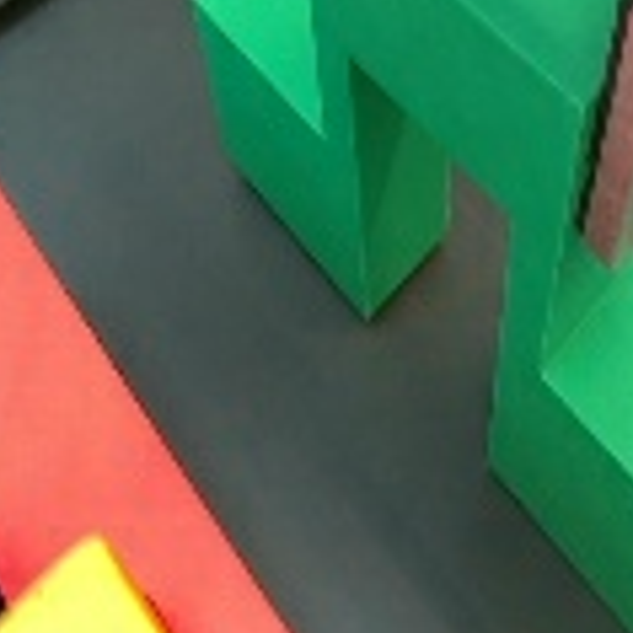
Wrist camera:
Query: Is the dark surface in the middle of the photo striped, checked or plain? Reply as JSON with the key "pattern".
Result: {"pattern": "plain"}
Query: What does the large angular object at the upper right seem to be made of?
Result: Smooth, hard plastic
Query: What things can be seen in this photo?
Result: There is a green angular block, a dark grey surface, a flat red surface, part of a yellow object, and a pinkish-brown strip with a dark jagged edge.
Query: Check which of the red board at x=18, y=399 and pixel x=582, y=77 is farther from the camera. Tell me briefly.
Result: The red board at x=18, y=399 sits farther back.
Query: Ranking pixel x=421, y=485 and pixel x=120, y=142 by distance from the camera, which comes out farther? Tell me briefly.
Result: Pixel x=120, y=142 is the more distant one.
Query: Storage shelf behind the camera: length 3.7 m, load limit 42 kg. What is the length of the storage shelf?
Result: The storage shelf is 3.7 m long.
